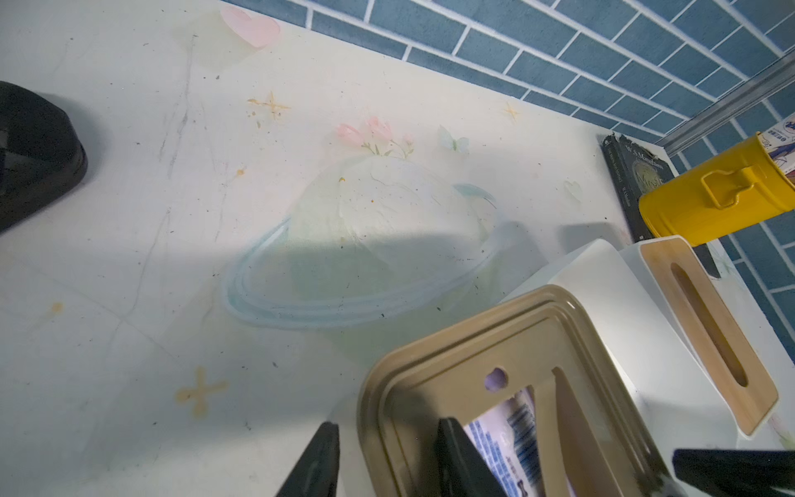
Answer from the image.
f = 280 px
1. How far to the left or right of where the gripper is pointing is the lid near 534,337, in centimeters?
Just about 6.0 cm to the right.
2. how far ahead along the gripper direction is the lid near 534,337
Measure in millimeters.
About 27 mm.
